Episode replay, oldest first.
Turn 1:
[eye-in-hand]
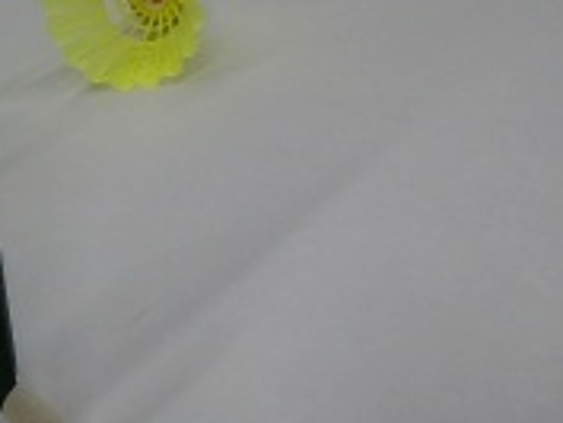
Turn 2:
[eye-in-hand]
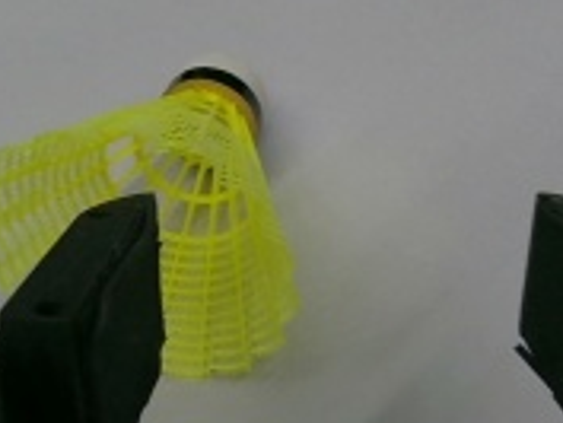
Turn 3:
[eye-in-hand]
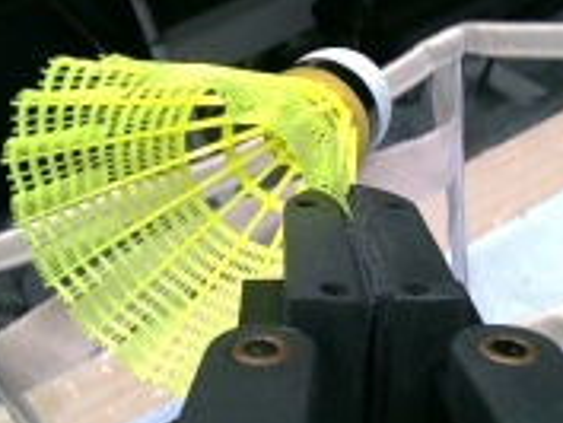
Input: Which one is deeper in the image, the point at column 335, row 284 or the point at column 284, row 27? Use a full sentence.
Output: Between the point at column 284, row 27 and the point at column 335, row 284, the more distant from the lens is the point at column 284, row 27.
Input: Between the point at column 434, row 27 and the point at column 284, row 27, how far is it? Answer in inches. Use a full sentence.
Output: Between the point at column 284, row 27 and the point at column 434, row 27, the distance is 24.7in.
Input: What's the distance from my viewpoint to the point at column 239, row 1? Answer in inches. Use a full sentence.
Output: The estimated depth of the point at column 239, row 1 from the camera is 69.2in.
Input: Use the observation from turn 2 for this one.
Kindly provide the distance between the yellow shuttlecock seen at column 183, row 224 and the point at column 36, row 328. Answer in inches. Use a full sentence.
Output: The straight-line distance between the yellow shuttlecock seen at column 183, row 224 and the point at column 36, row 328 is 4.0in.
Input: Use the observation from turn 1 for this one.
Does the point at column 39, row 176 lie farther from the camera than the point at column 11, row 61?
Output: Nope
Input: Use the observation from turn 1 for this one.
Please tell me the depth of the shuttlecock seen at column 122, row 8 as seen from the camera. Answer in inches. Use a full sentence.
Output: The estimated depth of the shuttlecock seen at column 122, row 8 from the camera is 11.6in.
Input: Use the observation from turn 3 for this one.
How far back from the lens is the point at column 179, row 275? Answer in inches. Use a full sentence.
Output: The point at column 179, row 275 appears at a camera distance of 6.7in.
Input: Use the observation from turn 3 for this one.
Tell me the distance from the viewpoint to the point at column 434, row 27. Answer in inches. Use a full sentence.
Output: Measured from the camera, the point at column 434, row 27 is 48.1in away.
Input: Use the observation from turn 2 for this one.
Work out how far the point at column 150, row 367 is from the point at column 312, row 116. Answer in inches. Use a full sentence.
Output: The direct distance between the point at column 150, row 367 and the point at column 312, row 116 works out to 4.5in.
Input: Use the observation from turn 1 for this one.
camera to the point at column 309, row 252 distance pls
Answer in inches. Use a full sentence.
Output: From where the picture was taken, the point at column 309, row 252 is about 7.8in away.
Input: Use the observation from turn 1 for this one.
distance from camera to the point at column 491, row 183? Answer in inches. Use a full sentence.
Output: The camera sees the point at column 491, row 183 at a depth of 8.3in.
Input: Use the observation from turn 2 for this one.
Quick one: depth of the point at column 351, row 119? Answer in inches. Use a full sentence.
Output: The range from the camera to the point at column 351, row 119 is 7.6in.
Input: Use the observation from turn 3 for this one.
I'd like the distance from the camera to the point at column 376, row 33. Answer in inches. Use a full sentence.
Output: From the lens, the point at column 376, row 33 is about 49.7in away.
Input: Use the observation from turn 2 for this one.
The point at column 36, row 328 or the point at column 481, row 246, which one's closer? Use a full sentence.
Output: In the comparison between the point at column 481, row 246 and the point at column 36, row 328, the closer to the camera is the point at column 36, row 328.
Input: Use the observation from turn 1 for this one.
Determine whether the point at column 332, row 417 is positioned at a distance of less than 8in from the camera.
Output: Yep
